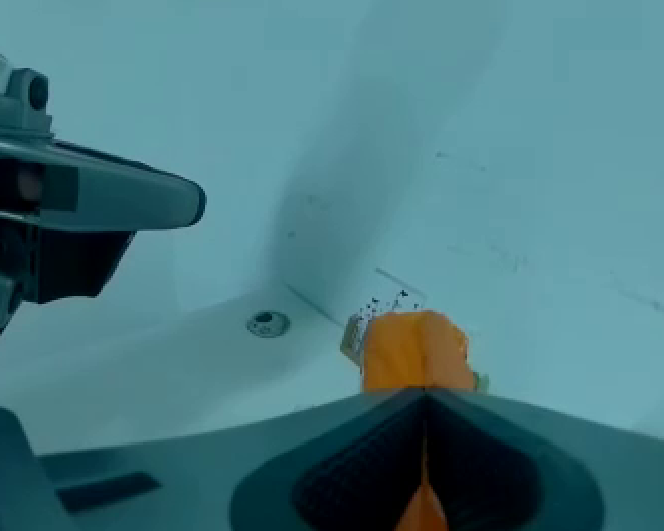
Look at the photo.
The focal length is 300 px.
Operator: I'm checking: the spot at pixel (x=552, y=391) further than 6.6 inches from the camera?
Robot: Yes.
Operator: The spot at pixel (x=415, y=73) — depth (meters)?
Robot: Around 0.319 meters.
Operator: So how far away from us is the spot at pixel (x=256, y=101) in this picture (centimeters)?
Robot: Around 58.3 centimeters.
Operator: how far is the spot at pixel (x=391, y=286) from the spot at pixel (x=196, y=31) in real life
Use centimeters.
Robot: Around 83.3 centimeters.
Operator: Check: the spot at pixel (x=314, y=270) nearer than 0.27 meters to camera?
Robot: No.
